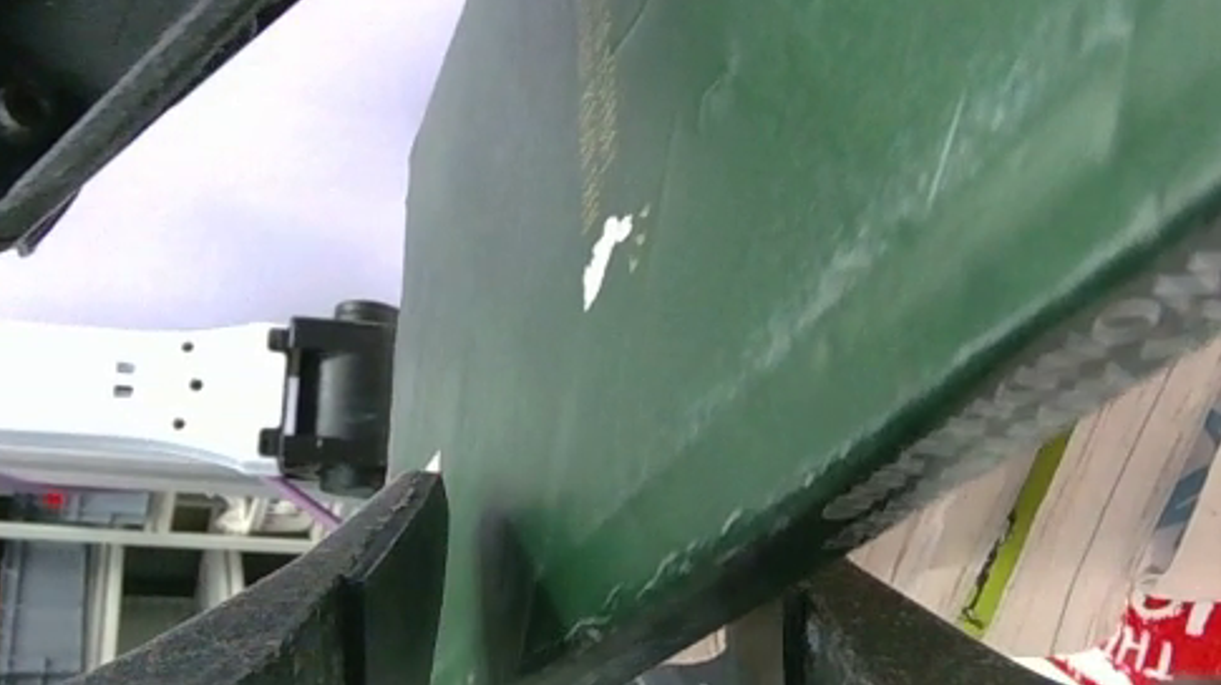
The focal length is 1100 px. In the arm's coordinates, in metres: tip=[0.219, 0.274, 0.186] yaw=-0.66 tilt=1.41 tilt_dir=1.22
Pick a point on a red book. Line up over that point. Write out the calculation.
Red book: pixel (1204, 638)
Going straight down, the gripper lands at: (953, 530)
Offset right in the image ~ 0.000 m
Offset up in the image ~ -0.015 m
Image right, in the arm's axes = (cos(yaw), sin(yaw)) = (cos(-0.66), sin(-0.66)) = (0.790, -0.613)
Image up, in the arm's axes = (-sin(yaw), cos(yaw)) = (0.613, 0.790)
Move = offset right * image right + offset up * image up = 0.000 * (0.790, -0.613) + (-0.015) * (0.613, 0.790) = (-0.009, -0.012) m
Target = tip + move = (0.219, 0.274) + (-0.009, -0.012) = (0.210, 0.262) m
Distance to move = sqrt((-0.009)**2 + (-0.012)**2) = 0.015 m
Lined up to begin with (within 0.02 m)? 0.015 < 0.02, so yes
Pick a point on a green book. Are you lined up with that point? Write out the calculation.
Green book: pixel (980, 46)
Going straight down, the gripper lands at: (953, 530)
Offset right in the image ~ 0.089 m
Offset up in the image ~ 0.011 m
Image right, in the arm's axes = (cos(yaw), sin(yaw)) = (cos(-0.66), sin(-0.66)) = (0.790, -0.613)
Image up, in the arm's axes = (-sin(yaw), cos(yaw)) = (0.613, 0.790)
Move = offset right * image right + offset up * image up = 0.089 * (0.790, -0.613) + 0.011 * (0.613, 0.790) = (0.077, -0.046) m
Target = tip + move = (0.219, 0.274) + (0.077, -0.046) = (0.296, 0.228) m
Distance to move = sqrt(0.077**2 + (-0.046)**2) = 0.090 m
Lined up (within 0.02 m)? 0.090 >= 0.02, so no
